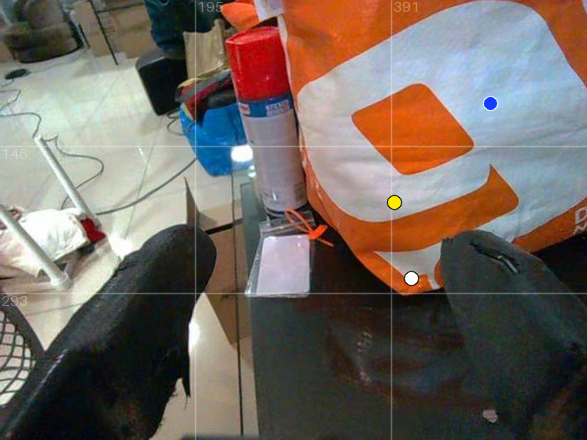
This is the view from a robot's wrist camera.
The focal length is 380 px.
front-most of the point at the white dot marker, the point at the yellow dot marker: the point at the yellow dot marker
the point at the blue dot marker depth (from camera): 227 millimetres
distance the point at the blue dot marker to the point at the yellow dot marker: 88 millimetres
